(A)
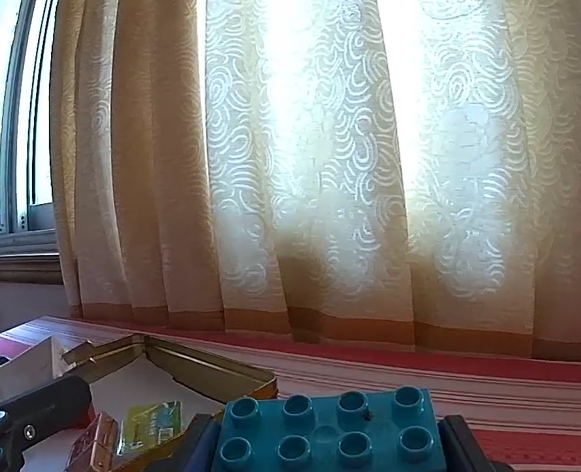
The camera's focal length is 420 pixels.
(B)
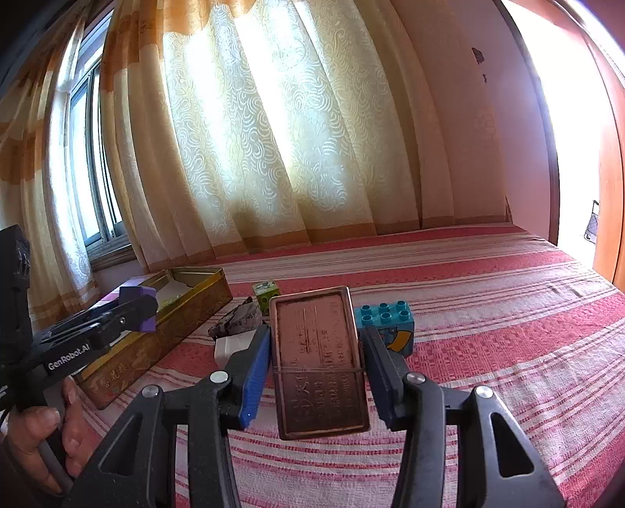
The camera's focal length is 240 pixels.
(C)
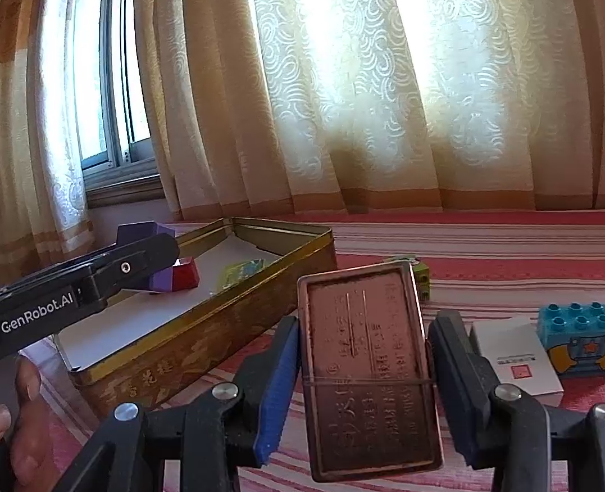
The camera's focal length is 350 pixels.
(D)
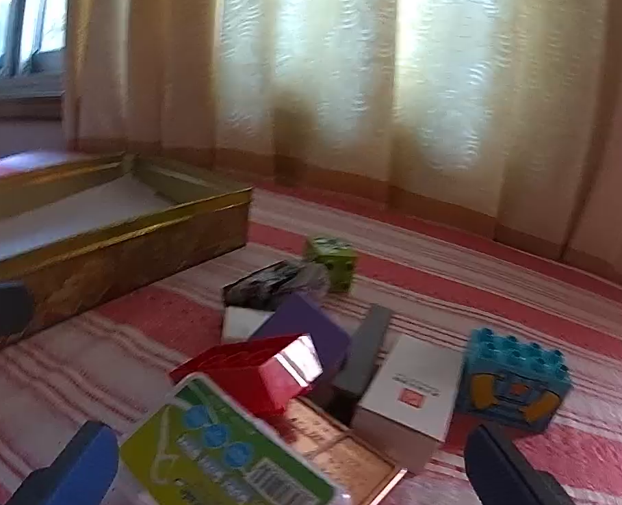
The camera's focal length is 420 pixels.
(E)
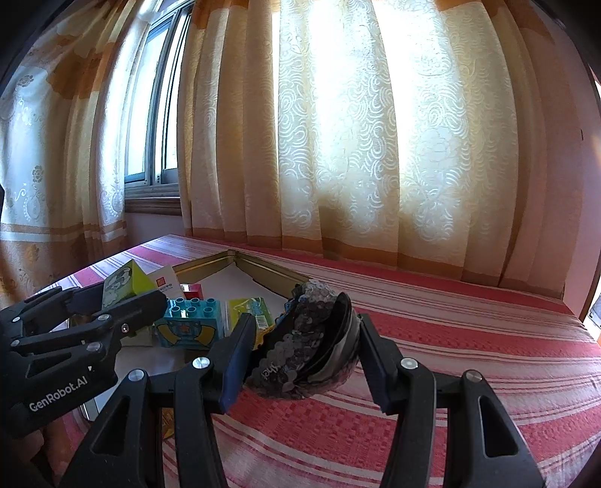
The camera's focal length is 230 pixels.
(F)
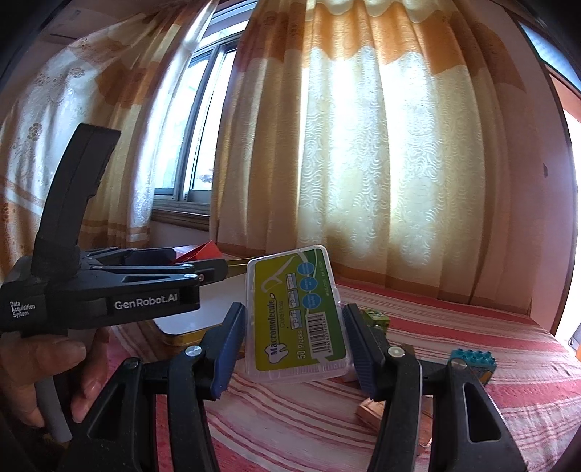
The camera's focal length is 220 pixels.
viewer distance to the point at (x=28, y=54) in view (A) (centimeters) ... 84.2
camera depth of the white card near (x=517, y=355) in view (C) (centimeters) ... 16.3
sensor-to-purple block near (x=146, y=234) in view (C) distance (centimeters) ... 18.1
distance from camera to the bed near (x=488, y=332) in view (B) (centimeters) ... 18.5
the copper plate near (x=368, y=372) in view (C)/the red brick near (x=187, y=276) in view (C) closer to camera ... copper plate
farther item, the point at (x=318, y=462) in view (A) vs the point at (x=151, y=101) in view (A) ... point at (x=151, y=101) in view (A)
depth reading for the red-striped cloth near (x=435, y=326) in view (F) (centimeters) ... 33.6
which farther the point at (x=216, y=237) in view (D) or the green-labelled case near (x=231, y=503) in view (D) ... point at (x=216, y=237) in view (D)
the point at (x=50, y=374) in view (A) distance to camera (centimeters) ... 14.4
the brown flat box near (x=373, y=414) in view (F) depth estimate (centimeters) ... 13.5
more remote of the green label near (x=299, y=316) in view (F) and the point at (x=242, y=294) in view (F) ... point at (x=242, y=294) in view (F)
